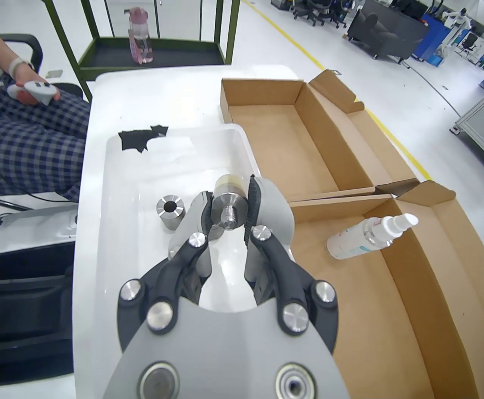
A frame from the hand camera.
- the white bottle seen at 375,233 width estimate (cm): 4
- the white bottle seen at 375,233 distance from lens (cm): 21
